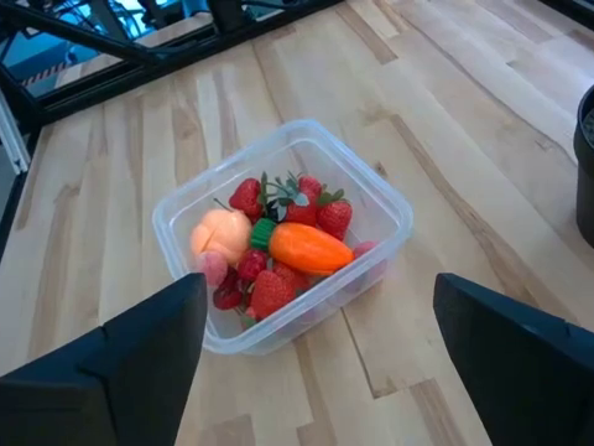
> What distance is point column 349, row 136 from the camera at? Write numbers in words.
Forty-four centimetres
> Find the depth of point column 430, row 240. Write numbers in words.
Thirty-three centimetres
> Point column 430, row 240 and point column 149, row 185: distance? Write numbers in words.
Thirty-three centimetres
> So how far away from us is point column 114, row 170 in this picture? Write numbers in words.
Fifty-two centimetres
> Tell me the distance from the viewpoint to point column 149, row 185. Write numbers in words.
Forty-eight centimetres
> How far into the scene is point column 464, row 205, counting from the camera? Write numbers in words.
Thirty-four centimetres
